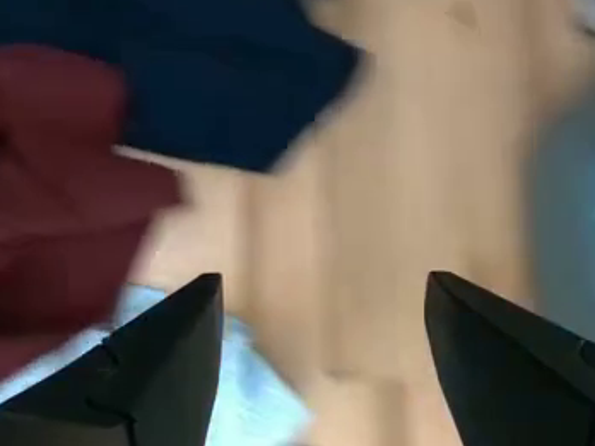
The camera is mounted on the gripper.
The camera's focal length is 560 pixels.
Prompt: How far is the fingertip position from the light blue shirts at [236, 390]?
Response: approx. 172 millimeters

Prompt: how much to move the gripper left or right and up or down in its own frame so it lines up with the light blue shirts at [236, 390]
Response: left 33 millimeters and down 118 millimeters

